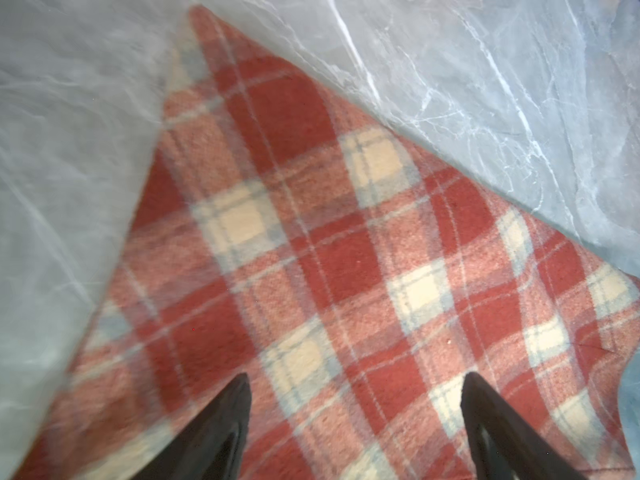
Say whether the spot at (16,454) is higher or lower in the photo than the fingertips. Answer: lower
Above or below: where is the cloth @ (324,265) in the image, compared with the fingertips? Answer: above
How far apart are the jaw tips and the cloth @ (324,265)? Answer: 9.6 cm
